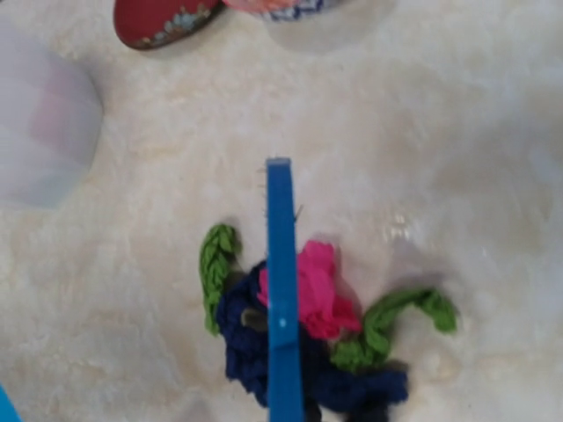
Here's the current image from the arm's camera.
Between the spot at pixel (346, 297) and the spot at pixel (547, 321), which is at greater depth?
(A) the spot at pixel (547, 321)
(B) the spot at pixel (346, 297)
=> B
